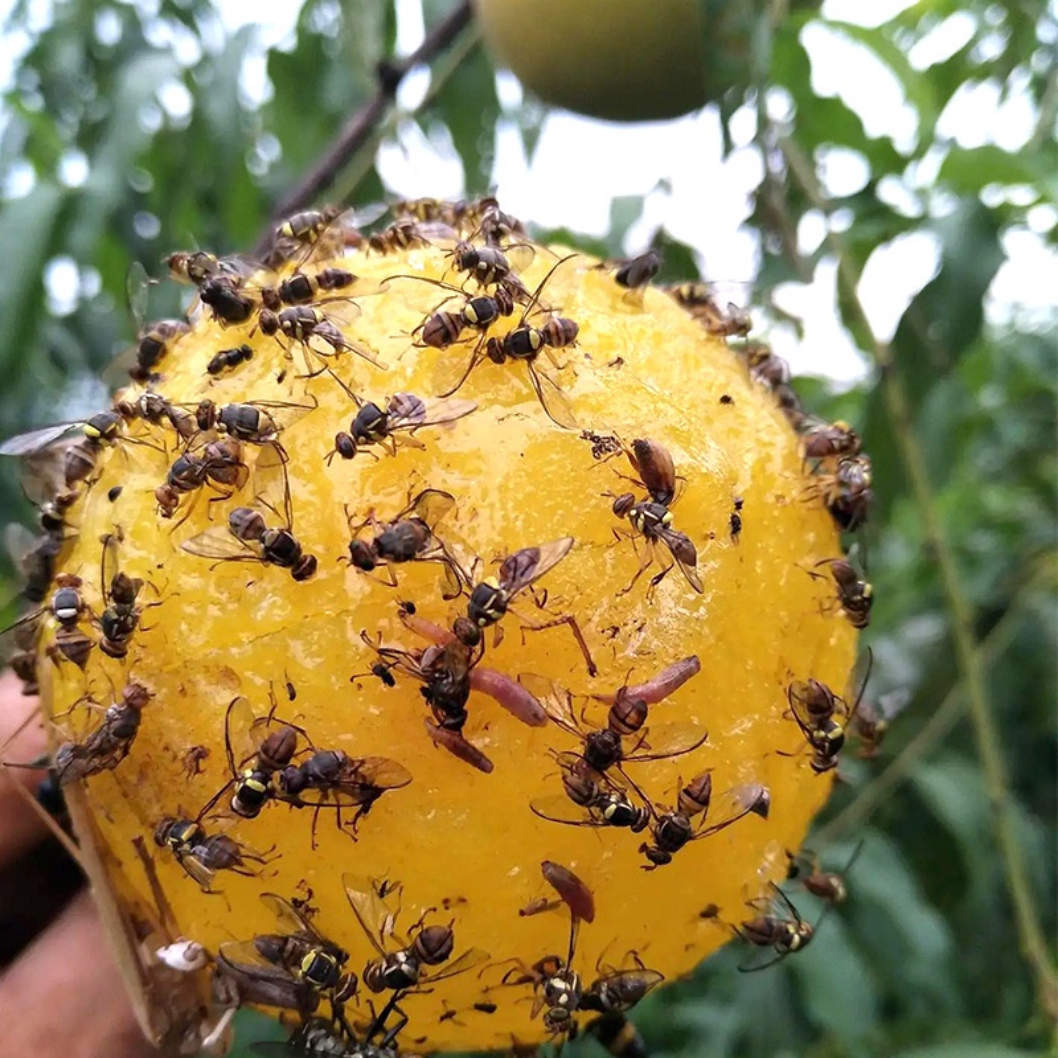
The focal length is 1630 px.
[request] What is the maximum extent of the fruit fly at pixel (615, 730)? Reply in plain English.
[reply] I'd put the fruit fly at pixel (615, 730) at 1.3 cm.
